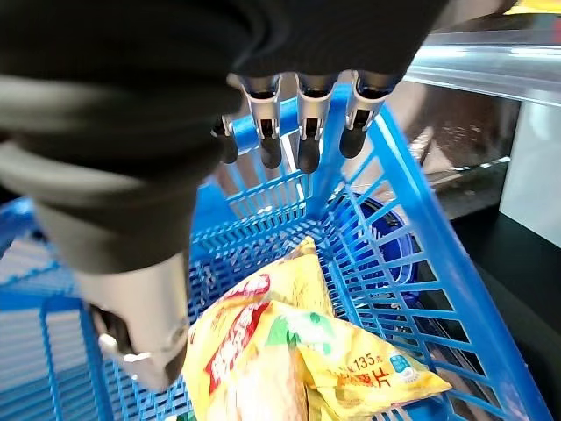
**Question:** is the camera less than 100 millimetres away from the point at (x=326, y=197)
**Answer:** no

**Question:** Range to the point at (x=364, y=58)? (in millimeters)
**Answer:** about 76 millimetres

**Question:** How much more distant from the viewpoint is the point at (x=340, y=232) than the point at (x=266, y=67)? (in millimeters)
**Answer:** about 256 millimetres

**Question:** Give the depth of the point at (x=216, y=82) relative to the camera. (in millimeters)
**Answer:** about 63 millimetres

